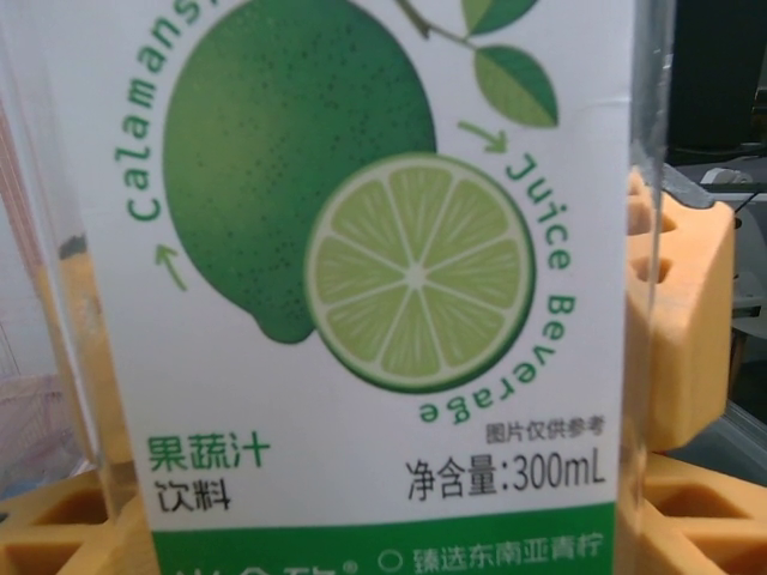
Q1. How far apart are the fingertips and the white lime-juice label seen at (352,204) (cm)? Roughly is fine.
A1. around 7 centimeters

